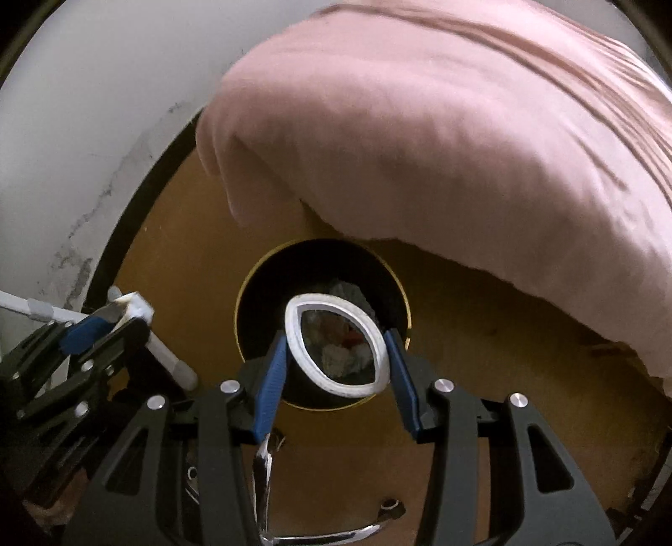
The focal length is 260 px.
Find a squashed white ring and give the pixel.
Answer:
(294,327)

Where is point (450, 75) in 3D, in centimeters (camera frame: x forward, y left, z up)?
(21.5, -13.5, 23.9)

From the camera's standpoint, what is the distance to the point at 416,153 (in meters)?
0.190

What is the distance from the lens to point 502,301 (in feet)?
1.750

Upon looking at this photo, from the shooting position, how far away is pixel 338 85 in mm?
191

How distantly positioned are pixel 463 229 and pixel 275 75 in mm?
268

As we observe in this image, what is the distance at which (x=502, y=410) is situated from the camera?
6.2cm

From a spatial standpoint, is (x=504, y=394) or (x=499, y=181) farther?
(x=504, y=394)

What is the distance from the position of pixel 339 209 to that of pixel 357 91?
0.154 meters

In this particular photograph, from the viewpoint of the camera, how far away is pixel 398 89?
186 millimetres

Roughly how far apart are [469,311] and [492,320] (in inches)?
2.64

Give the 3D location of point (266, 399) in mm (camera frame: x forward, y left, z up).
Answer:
(75, 23, -41)

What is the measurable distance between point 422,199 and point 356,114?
0.341 ft

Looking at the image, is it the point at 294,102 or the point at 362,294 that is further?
the point at 362,294

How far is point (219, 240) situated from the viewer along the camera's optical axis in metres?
0.661

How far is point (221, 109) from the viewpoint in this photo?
233mm

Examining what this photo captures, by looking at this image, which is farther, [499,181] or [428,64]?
[428,64]

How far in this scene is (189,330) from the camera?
1.976 ft
